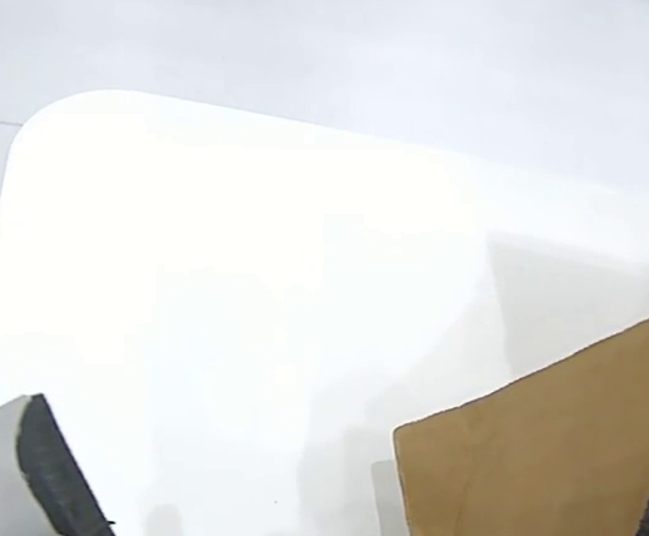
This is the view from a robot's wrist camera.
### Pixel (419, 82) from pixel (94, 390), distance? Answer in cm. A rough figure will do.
approximately 138 cm

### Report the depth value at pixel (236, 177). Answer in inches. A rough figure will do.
approximately 12 in

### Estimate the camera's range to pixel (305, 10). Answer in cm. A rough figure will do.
approximately 153 cm

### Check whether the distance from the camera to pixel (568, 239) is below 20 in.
yes

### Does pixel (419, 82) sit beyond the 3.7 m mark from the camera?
no

